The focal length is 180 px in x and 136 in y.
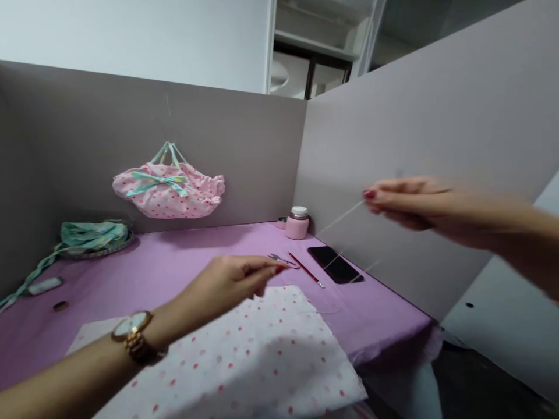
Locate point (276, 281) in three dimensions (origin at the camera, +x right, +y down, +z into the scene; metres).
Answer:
(-0.008, 0.230, 0.439)

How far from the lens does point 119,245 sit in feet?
1.54

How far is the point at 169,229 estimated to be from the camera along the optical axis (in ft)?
2.19

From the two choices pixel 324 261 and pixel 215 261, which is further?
pixel 324 261

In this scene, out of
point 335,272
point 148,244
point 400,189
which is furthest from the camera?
point 148,244

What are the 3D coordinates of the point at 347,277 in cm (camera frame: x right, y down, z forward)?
(16.9, 23.2, 48.4)

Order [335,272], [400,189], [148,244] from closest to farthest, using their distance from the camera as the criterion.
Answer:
[400,189], [335,272], [148,244]

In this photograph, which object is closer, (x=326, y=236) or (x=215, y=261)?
(x=215, y=261)

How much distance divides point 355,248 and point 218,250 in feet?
1.41

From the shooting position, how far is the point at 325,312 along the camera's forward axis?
1.223 ft

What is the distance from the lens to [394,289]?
538 millimetres

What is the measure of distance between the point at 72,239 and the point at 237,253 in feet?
1.56

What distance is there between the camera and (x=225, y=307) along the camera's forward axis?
0.547 feet

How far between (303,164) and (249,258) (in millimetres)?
611

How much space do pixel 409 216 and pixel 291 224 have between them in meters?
0.49

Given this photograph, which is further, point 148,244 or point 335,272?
point 148,244

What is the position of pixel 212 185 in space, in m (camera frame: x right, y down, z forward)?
(-0.213, -0.103, 0.554)

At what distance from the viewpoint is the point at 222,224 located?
2.452 feet

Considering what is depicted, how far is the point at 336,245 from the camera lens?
628mm

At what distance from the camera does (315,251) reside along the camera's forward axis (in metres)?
0.60

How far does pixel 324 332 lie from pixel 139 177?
1.951 ft

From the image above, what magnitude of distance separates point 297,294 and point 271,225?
1.292 feet

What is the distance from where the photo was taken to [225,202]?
730 millimetres
